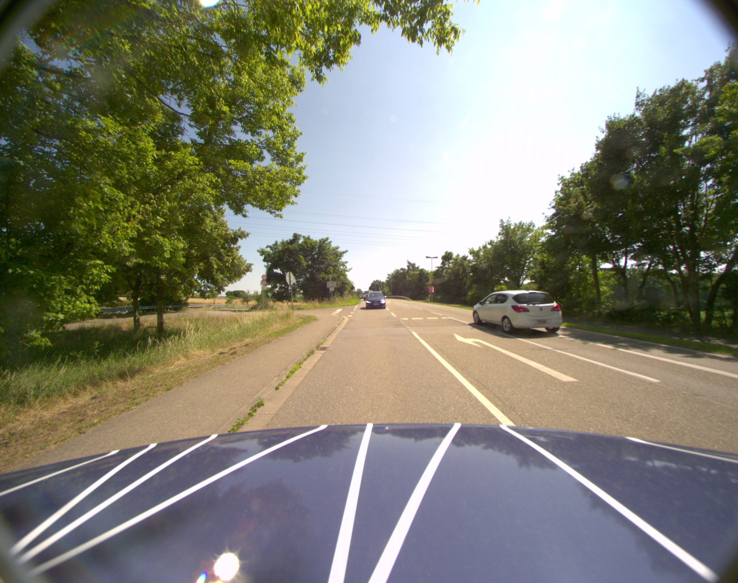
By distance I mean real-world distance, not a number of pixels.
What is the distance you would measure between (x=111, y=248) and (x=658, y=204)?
739 inches

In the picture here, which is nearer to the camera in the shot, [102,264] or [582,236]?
[102,264]

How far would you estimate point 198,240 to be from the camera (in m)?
6.78

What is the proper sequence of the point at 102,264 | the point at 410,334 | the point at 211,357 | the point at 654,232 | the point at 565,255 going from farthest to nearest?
the point at 565,255 > the point at 654,232 > the point at 410,334 > the point at 211,357 > the point at 102,264

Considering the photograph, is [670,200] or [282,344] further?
[670,200]

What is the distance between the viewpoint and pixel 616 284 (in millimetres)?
16080

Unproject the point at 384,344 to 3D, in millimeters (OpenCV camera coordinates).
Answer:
(439, 1595, 8338)

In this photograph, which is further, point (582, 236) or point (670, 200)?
point (582, 236)

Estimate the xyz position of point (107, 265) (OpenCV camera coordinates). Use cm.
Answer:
(-524, -57, 516)

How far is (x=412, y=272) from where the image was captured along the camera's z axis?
210 ft

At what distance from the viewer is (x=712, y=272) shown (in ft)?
37.4

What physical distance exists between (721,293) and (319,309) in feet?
84.7

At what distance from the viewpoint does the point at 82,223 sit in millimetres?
3214

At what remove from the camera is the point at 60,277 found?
3891mm

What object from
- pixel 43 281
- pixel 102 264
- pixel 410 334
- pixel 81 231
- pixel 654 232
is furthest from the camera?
pixel 654 232

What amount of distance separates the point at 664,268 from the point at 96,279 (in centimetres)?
1972

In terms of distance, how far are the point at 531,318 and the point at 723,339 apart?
906 centimetres

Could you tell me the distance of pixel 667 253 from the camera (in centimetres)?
1284

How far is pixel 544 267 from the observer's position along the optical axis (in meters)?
20.5

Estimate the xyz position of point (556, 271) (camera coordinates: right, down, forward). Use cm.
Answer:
(1428, -176, 1987)

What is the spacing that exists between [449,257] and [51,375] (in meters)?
47.2

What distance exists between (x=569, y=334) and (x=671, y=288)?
11.9m

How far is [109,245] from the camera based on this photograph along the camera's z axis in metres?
4.65
